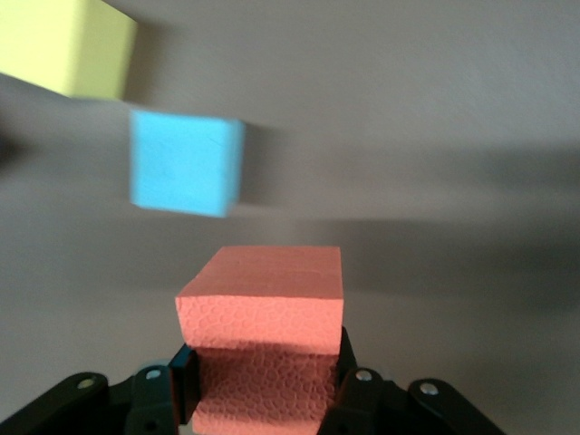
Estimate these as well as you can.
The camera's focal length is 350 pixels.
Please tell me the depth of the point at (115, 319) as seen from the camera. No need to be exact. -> ~33 cm.
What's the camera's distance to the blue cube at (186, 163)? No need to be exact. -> ~23 cm.
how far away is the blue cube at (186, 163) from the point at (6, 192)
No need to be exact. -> ~19 cm.
